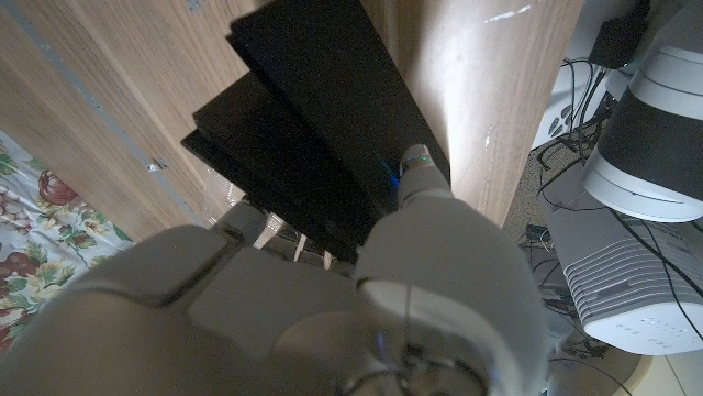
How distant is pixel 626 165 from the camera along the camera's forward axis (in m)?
0.362

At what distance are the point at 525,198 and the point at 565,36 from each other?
1.378 metres

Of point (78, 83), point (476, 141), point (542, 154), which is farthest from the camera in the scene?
point (542, 154)

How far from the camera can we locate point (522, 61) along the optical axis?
165 millimetres

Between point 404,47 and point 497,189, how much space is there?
0.490ft

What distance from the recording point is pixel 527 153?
206 millimetres

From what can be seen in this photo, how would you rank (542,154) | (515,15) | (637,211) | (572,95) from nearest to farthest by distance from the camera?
1. (515,15)
2. (637,211)
3. (572,95)
4. (542,154)

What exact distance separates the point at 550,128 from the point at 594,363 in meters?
1.208

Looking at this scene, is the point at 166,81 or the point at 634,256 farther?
the point at 634,256

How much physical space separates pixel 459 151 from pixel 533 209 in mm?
1409

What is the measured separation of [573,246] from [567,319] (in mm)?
473

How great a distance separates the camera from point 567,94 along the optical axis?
0.685 metres

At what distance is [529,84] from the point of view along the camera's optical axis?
17.3cm

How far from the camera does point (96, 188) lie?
17.52 inches

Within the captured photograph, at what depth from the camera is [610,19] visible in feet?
1.976

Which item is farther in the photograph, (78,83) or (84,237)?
(84,237)

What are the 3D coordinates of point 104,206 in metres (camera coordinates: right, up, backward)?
(-0.493, -0.001, -0.487)

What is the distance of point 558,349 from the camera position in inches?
51.47

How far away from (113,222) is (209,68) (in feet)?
1.703

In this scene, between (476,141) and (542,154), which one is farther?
(542,154)

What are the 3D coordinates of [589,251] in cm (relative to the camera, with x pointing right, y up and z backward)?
(86.1, -15.3, -88.9)

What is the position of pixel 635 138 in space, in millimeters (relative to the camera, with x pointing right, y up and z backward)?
(401, 88, -346)

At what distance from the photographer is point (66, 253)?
47.7 centimetres
